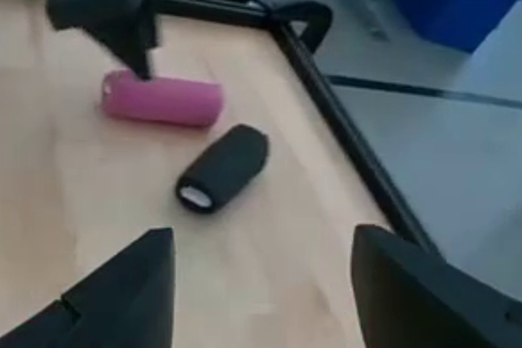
Compared with 7 centimetres, is the black roll at (228, 164) narrower? Return a boolean. true
With respect to the picture, does the pink roll at (169, 101) head down or up to reach the black roll at (228, 164)? down
